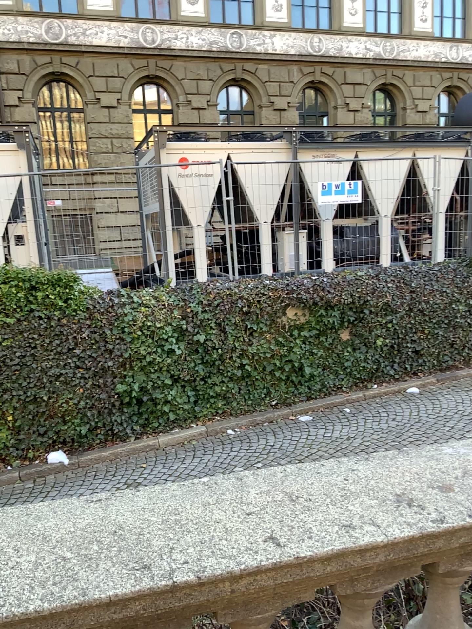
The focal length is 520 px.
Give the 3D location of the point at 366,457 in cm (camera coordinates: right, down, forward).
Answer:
(32, 36, 127)

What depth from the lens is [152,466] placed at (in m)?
1.26

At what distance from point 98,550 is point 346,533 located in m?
0.45

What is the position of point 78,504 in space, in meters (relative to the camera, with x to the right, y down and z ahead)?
(-0.32, 0.40, 1.05)

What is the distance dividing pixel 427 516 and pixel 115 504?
62 cm

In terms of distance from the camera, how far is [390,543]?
3.25 ft

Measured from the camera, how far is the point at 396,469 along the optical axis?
1197 millimetres

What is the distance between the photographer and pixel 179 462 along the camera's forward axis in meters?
1.28

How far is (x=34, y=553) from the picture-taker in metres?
0.89

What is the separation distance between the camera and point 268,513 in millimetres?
1021

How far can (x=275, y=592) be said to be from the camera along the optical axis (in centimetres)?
101

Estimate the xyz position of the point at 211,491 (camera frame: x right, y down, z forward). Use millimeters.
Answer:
(-50, 390, 1104)

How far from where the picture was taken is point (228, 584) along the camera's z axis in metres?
0.92

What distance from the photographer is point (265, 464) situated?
1.25 meters
